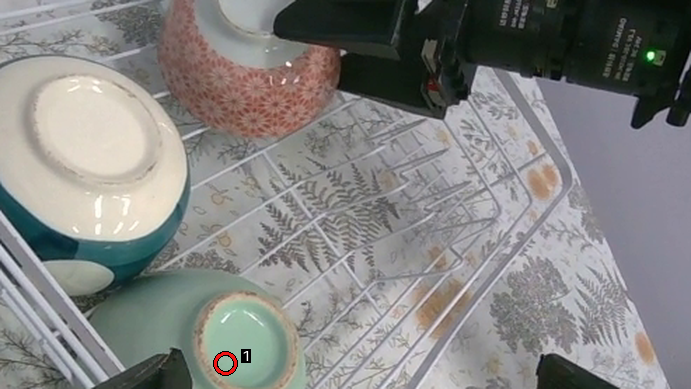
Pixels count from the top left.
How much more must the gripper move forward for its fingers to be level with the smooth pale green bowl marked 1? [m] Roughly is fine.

0.06 m.

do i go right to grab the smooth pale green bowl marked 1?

No.

